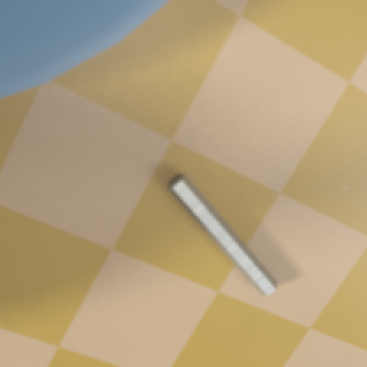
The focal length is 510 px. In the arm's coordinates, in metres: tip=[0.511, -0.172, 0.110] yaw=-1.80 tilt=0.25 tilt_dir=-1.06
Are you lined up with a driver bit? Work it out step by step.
Driver bit: at (222, 233)
Spot straight below the gripper: (134, 214)
Error right in the image ≈ 0.020 m
Error up in the image ≈ -0.005 m
Image right, in the arm's axes = (cos(yaw), sin(yaw)) = (cos(-1.80), sin(-1.80)) = (-0.227, -0.974)
Image up, in the arm's axes = (-sin(yaw), cos(yaw)) = (0.974, -0.227)
Move = error right * image right + error up * image up = 0.020 * (-0.227, -0.974) + (-0.005) * (0.974, -0.227) = (-0.009, -0.018) m
Target = tip + move = (0.511, -0.172) + (-0.009, -0.018) = (0.502, -0.190) m
Distance to move = sqrt((-0.009)^2 + (-0.018)^2) = 0.02012 m
Lined up (within 0.02 m)? 0.02012 >= 0.02, so no
